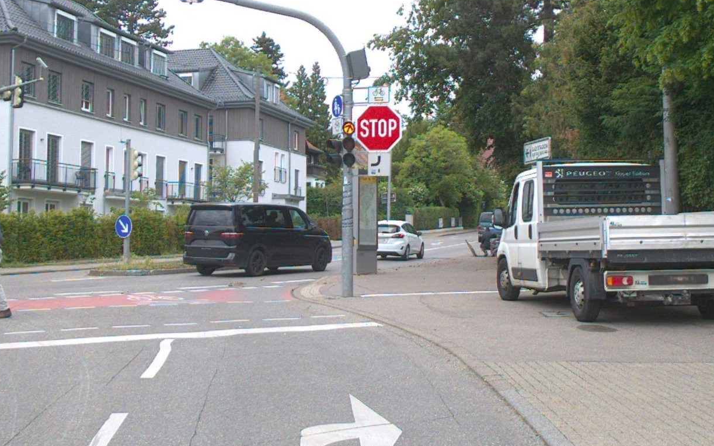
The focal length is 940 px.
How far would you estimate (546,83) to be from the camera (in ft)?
78.3

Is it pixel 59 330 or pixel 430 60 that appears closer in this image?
pixel 59 330

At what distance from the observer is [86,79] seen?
49.0 metres

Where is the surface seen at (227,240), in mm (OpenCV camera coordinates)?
(-3296, 413, 24013)

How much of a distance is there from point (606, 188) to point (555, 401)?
8.25 metres

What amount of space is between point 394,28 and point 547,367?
818 inches

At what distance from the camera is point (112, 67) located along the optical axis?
5019 centimetres

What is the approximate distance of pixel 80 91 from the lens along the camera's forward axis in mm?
48193

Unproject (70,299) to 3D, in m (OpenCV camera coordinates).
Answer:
(-5.19, 1.32, 17.16)

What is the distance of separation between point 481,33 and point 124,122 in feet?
99.2

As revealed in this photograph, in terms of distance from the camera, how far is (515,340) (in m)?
10.7

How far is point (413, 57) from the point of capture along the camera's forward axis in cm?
2921

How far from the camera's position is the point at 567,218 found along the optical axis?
48.0 feet

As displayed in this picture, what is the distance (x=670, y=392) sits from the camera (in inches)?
290

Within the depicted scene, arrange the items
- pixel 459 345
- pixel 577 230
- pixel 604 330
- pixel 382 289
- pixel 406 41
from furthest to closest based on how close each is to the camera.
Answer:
pixel 406 41, pixel 382 289, pixel 577 230, pixel 604 330, pixel 459 345

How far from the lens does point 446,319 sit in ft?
43.2

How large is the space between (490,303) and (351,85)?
5.11 meters

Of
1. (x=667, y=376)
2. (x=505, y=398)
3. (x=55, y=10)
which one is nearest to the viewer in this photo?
(x=505, y=398)

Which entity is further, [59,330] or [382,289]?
[382,289]

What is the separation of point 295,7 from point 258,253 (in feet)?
28.4

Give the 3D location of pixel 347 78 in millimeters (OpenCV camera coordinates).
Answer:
(-175, -2639, 17957)

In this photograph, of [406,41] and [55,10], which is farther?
[55,10]

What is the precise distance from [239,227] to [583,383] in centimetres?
1724
